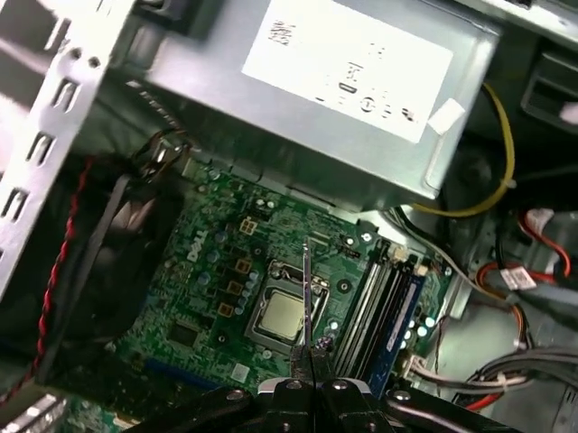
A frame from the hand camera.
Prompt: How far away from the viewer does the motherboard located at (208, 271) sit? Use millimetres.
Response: 285 millimeters.

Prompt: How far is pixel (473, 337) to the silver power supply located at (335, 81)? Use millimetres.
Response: 265 millimeters.

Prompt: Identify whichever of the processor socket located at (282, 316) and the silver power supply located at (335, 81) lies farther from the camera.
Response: The processor socket.

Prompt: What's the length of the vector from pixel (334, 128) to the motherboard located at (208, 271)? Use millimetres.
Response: 178 millimeters.

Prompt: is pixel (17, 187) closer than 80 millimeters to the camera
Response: No.

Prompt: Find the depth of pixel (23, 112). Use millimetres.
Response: 290 millimeters.

